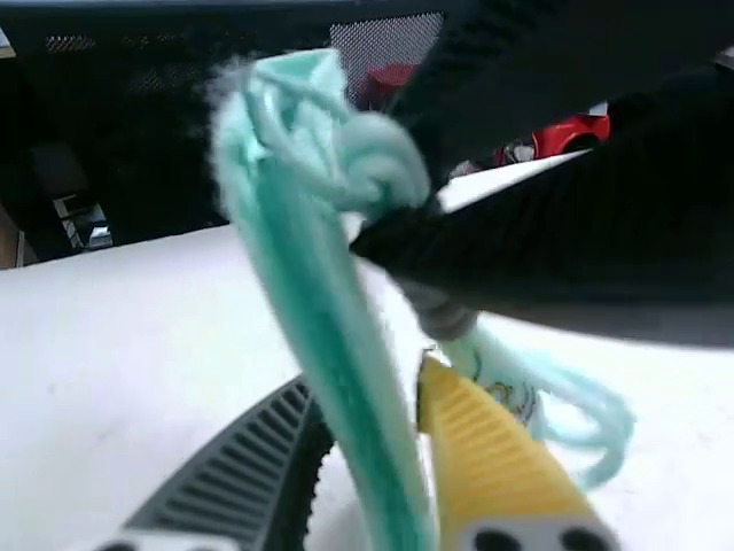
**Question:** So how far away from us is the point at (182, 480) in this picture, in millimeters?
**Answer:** 92

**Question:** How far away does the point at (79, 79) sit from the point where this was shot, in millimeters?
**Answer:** 498

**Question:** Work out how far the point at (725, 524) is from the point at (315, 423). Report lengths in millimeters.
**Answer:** 278

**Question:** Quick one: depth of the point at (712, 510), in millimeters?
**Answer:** 280

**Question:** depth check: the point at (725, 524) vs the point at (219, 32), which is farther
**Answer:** point at (219, 32)

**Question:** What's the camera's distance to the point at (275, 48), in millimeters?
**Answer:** 523

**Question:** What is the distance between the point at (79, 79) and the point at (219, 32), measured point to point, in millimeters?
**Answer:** 144

